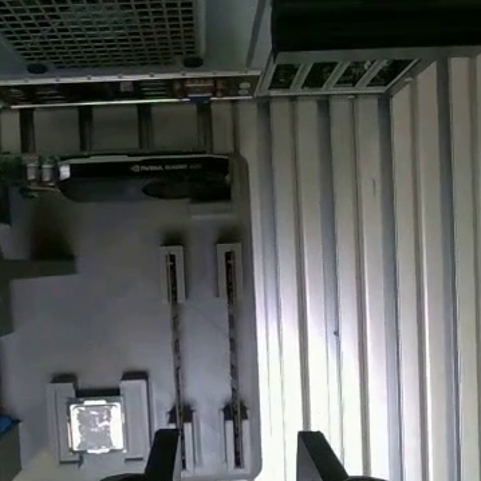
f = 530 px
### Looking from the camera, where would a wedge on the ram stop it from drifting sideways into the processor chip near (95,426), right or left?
left

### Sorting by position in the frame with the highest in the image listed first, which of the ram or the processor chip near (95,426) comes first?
the ram

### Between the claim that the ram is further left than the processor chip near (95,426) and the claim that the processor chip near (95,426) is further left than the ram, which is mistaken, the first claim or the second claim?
the first claim

